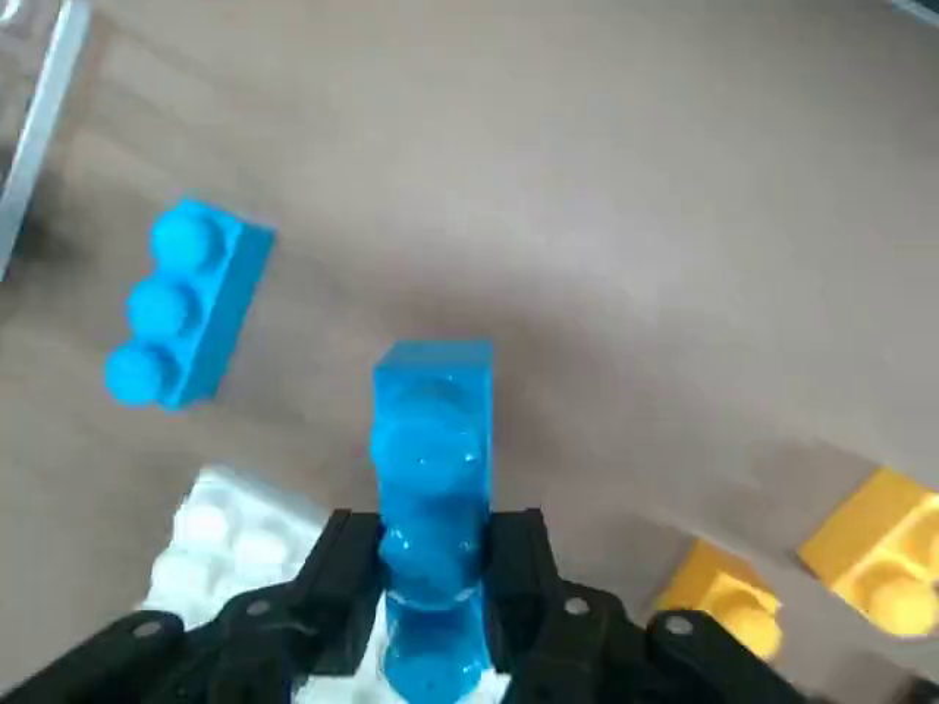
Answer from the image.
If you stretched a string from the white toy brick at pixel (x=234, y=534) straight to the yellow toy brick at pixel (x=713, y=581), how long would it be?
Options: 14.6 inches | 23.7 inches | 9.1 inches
9.1 inches
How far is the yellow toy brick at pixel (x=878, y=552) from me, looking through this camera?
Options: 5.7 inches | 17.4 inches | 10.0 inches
10.0 inches
